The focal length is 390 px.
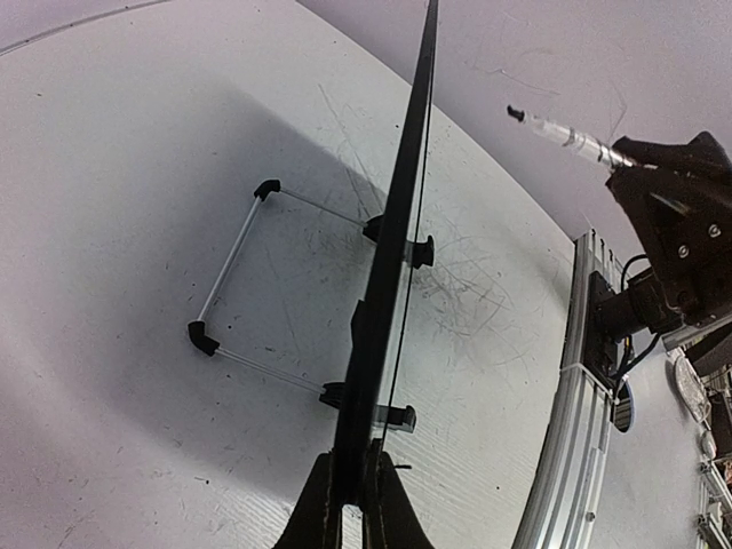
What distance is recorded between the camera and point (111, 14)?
35.3 centimetres

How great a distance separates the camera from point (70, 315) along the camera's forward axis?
8.11 inches

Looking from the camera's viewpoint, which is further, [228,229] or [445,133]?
[445,133]

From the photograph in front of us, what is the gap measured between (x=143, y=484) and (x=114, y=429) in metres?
0.037

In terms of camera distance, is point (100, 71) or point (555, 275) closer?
point (100, 71)

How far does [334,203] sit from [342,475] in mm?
309

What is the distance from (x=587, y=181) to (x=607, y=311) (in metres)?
0.226

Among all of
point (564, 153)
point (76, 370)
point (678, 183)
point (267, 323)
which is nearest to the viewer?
point (678, 183)

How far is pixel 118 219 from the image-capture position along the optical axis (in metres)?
0.253

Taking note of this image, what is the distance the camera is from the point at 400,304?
1.129 feet

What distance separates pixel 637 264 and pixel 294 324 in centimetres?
62.8

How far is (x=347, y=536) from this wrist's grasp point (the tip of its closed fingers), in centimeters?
18.3

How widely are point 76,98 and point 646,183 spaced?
0.437 metres

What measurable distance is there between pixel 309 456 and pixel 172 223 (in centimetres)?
19.8

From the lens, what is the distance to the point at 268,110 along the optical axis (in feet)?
1.266

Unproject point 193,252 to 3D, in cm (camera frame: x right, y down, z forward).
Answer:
(-12.1, -1.1, 27.3)

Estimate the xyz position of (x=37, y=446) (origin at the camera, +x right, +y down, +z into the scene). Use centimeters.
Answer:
(-18.8, 10.6, 15.9)

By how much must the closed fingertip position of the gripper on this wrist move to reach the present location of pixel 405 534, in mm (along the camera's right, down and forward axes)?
(8, -5, -37)

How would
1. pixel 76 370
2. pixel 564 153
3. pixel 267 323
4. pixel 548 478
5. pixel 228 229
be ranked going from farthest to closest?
pixel 564 153, pixel 548 478, pixel 228 229, pixel 267 323, pixel 76 370

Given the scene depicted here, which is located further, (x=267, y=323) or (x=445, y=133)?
(x=445, y=133)

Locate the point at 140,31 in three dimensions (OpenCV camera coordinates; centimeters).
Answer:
(-25.9, -28.3, 35.9)

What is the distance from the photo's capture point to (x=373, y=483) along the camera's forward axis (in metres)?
0.075

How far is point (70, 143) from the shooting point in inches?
10.13

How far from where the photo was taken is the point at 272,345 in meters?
0.269

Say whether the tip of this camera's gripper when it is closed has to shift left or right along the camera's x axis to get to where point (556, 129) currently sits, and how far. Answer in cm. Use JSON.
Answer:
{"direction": "right", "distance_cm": 8.2}

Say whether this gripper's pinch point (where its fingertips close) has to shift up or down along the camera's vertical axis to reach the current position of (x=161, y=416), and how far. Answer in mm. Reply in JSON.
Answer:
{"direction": "down", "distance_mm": 41}

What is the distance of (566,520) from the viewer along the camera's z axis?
0.960ft
